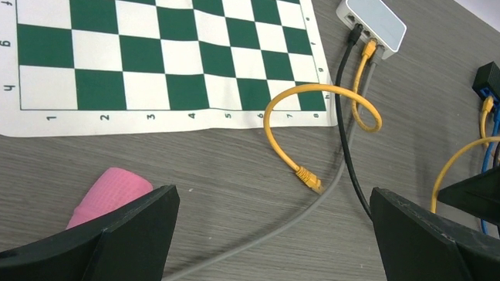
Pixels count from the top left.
Along the gripper's pointing direction, the yellow plug at (305, 174) lies ahead of the fingertips by 4.9 inches.
Compared with the jaws, the yellow plug at (305, 174) is off to the right.
